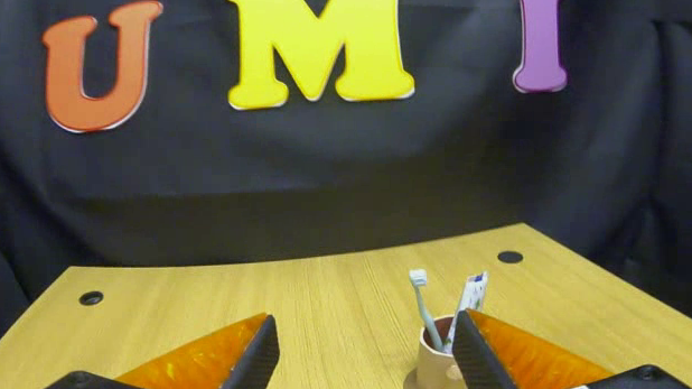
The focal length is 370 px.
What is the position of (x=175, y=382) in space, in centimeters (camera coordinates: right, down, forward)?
(-5.1, 6.3, 8.3)

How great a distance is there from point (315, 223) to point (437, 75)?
33.0 centimetres

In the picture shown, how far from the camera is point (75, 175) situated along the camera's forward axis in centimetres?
48.6

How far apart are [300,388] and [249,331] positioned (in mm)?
265

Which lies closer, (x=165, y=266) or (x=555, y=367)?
(x=555, y=367)

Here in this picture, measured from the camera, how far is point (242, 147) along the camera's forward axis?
0.530 m

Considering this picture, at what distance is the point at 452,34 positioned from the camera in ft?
1.604

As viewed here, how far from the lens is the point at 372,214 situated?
0.580m

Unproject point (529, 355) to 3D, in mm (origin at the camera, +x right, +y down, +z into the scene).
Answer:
(58, 60, 94)

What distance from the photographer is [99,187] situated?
0.498 meters

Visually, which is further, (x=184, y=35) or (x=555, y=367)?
(x=184, y=35)

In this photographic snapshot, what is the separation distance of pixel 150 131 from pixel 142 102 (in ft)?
0.179

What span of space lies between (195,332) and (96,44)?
527 millimetres

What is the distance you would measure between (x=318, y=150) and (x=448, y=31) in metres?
0.294

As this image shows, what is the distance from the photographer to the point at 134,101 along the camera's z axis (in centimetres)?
47.9

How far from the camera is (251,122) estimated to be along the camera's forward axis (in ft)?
1.713

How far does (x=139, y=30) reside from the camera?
448 millimetres

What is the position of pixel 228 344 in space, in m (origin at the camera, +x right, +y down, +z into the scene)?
(-0.043, 0.062, 0.116)

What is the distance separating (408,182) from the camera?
0.571m

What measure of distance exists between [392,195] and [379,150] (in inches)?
3.44

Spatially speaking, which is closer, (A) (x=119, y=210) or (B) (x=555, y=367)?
(B) (x=555, y=367)
